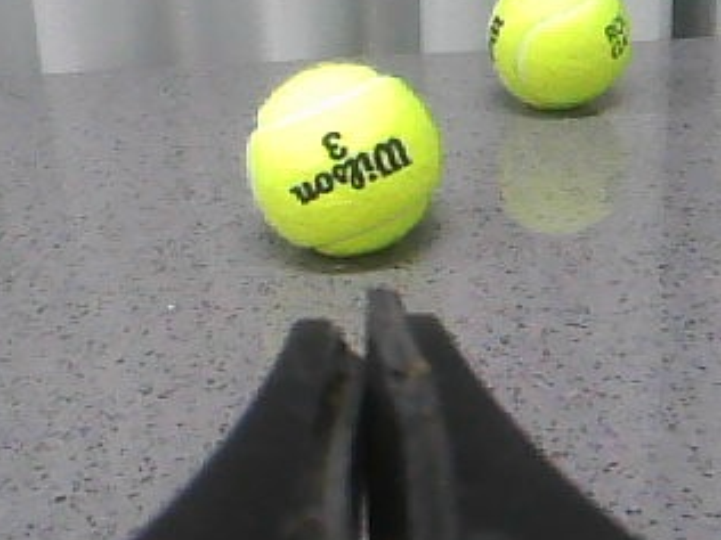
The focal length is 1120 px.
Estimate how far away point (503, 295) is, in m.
0.361
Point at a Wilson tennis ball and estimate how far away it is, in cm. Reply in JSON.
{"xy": [343, 156], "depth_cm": 36.5}
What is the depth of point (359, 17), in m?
0.681
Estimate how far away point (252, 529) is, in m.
0.076
